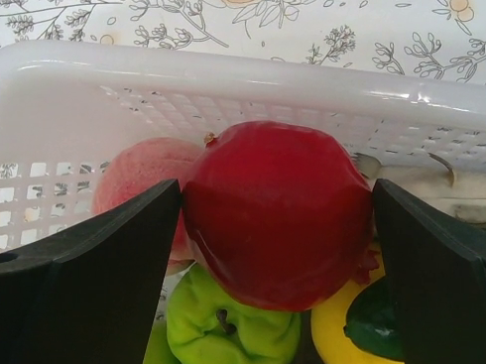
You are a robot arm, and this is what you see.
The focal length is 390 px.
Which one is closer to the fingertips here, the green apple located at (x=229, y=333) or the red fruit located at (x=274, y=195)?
the red fruit
